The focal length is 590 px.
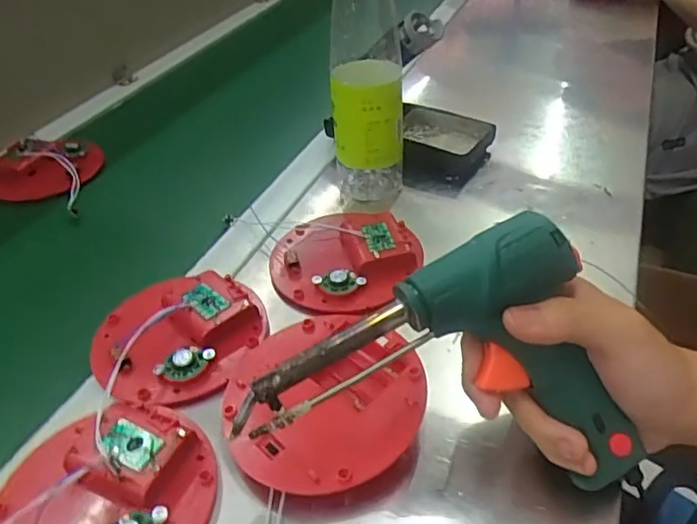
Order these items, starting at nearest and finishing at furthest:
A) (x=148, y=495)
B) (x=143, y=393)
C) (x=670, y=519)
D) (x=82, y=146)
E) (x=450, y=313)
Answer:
(x=450, y=313) < (x=148, y=495) < (x=143, y=393) < (x=670, y=519) < (x=82, y=146)

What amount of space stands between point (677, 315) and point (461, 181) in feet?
2.03

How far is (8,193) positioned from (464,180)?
503 mm

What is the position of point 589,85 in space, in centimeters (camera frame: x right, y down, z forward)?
(45.0, -32.8, 109.4)

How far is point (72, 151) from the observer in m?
0.67

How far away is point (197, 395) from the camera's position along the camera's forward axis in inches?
15.10

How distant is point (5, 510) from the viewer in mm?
329

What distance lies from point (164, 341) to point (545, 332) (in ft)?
0.85

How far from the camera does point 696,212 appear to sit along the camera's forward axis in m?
1.05

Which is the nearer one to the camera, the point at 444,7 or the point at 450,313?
the point at 450,313

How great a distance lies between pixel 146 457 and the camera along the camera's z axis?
327 mm

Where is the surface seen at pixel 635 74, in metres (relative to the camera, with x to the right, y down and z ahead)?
(0.539, -0.352, 1.103)

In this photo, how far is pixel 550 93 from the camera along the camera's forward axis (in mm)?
2634

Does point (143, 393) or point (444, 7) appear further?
point (444, 7)

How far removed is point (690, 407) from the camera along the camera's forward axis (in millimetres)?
299

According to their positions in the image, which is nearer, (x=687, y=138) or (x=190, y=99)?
(x=687, y=138)

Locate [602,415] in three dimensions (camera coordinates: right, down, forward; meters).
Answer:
(0.130, 0.079, 0.300)

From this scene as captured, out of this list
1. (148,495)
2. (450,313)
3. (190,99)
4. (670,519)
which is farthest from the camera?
(190,99)

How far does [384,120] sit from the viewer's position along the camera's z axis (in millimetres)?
505

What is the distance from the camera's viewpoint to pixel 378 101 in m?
0.49

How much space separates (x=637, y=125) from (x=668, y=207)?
244 millimetres

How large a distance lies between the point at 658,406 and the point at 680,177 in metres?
0.85

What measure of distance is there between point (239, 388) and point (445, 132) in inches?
14.82
